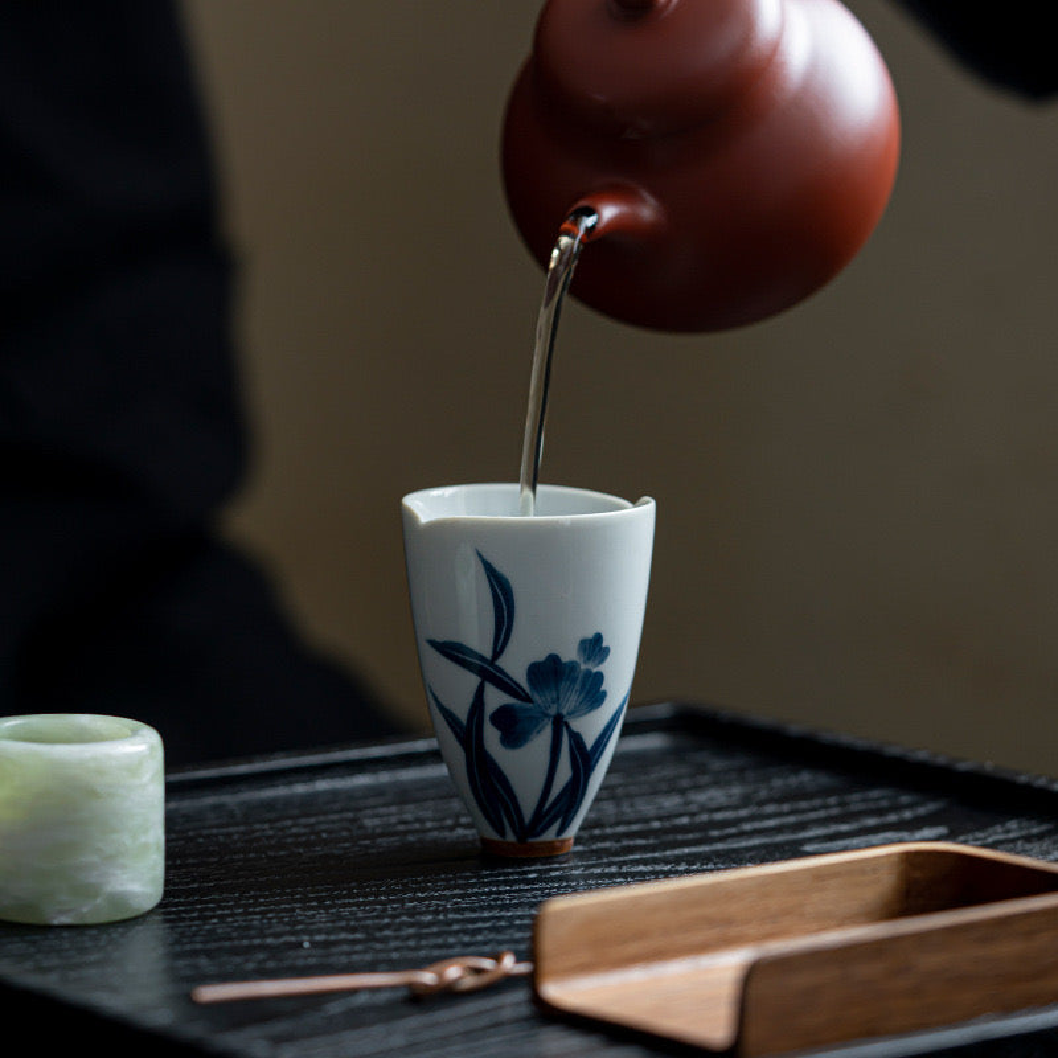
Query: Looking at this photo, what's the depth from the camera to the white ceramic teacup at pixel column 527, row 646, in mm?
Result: approximately 731 mm
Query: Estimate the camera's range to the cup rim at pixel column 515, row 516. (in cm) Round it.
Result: approximately 77 cm
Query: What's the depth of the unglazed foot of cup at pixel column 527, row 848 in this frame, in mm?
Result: approximately 751 mm
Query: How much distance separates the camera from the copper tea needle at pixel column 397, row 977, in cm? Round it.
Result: approximately 62 cm
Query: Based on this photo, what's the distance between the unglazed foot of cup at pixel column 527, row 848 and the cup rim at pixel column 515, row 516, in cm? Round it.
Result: approximately 10 cm
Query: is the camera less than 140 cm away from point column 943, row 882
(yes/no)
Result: yes
